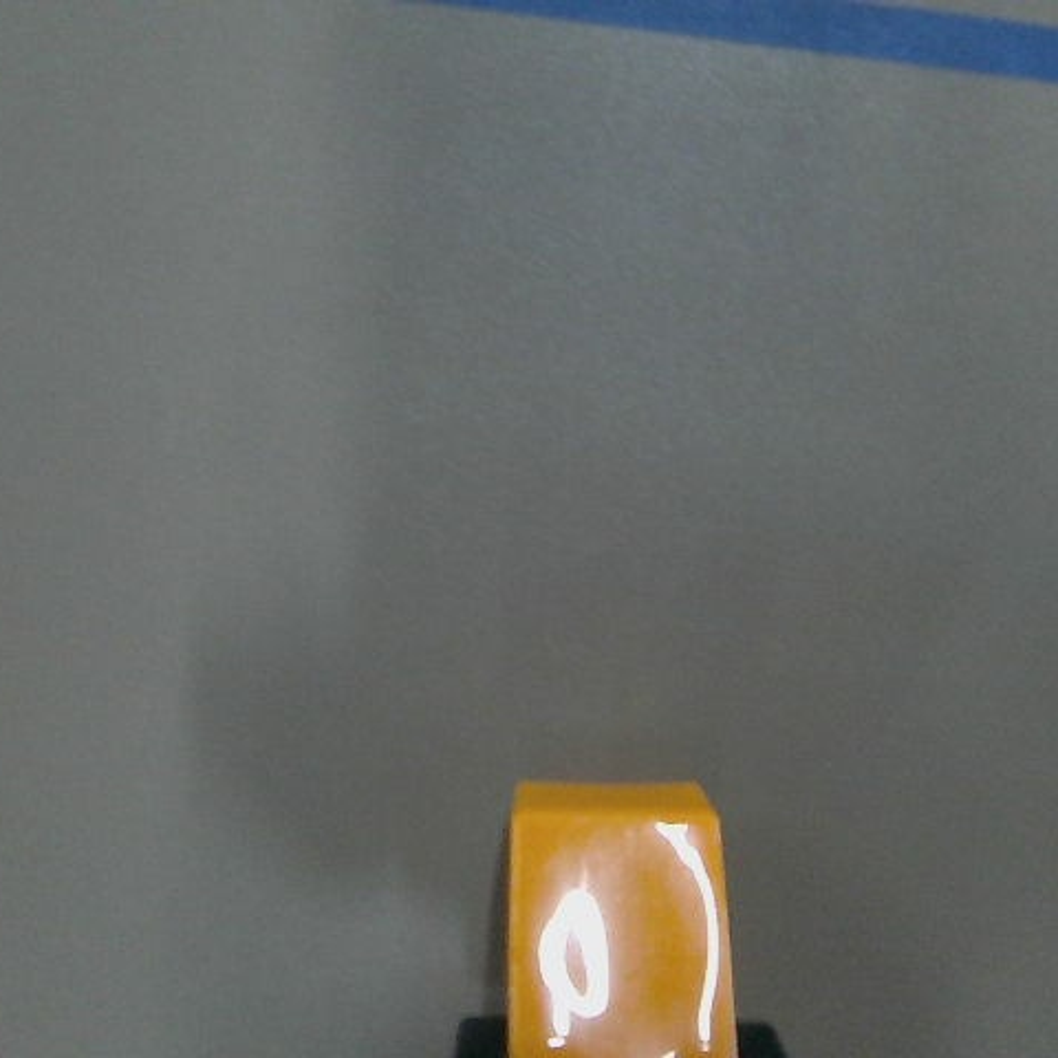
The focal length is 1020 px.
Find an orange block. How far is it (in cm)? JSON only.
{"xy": [616, 931], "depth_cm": 14.6}
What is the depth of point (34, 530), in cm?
18.2
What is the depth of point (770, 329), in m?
0.179
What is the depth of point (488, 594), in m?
0.180
